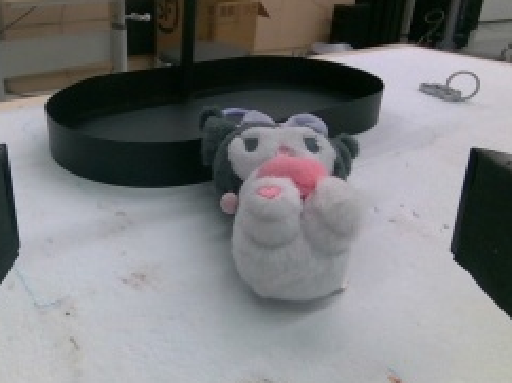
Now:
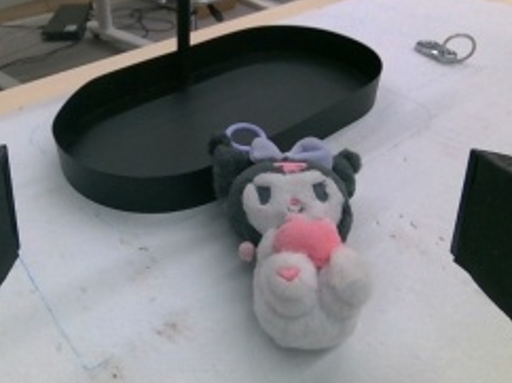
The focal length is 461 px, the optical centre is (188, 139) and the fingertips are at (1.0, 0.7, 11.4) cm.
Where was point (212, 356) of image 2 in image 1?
[181, 305]
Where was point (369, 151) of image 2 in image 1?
[369, 157]
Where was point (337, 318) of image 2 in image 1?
[323, 252]
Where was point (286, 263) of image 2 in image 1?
[267, 184]
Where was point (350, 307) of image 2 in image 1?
[337, 237]
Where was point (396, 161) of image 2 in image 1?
[398, 165]
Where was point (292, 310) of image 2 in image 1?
[271, 235]
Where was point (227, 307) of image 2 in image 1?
[204, 266]
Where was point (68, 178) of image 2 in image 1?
[55, 156]
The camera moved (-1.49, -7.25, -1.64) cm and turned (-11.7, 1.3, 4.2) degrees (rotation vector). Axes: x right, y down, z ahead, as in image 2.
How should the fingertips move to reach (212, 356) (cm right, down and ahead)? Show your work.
In image 1: (181, 305)
Lens distortion: small
Without the rotation = (181, 305) rotated by (11.7, -1.3, -4.2) degrees = (179, 205)
Disparity in y = 205 - 356 = -151 px
Pixels from centre = 205 - 139 = 66 px
Depth = (focal length * move down - pixels from centre * move ahead) / disparity = (461 * (-7.25) - 66 * (-1.64)) / (-151) = (-3342.25 - (-108.24)) / (-151) = -3234.01 / (-151) = 21.4 cm
Right of the camera = (x - centre x) * depth / focal length = (212 - 188) * 21.4 / 461 = 1.1 cm
Down from the camera = (y - centre y) * depth / focal length = (356 - 139) * 21.4 / 461 = 10.1 cm
From the fingertips = (right, down, depth) - fingertips = (1.1, 10.1, 21.4) - (1.0, 0.7, 11.4) = (0.1, 9.4, 10.0) cm
Between the fingers? no
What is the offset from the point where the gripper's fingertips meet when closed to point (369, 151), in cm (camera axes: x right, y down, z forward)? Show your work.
In image 1: (369, 157)
Lens distortion: small
Without the rotation = (369, 157) rotated by (11.7, -1.3, -4.2) degrees = (357, 49)
Disparity in y = 49 - 151 = -102 px
Pixels from centre = 49 - 139 = -90 px
Depth = (focal length * move down - pixels from centre * move ahead) / disparity = (461 * (-7.25) - (-90) * (-1.64)) / (-102) = (-3342.25 - 147.6) / (-102) = -3489.85 / (-102) = 34.2 cm
Right of the camera = (x - centre x) * depth / focal length = (369 - 188) * 34.2 / 461 = 13.4 cm
Down from the camera = (y - centre y) * depth / focal length = (151 - 139) * 34.2 / 461 = 0.9 cm
From the fingertips = (right, down, depth) - fingertips = (13.4, 0.9, 34.2) - (1.0, 0.7, 11.4) = (12.4, 0.2, 22.8) cm
Between the fingers? no
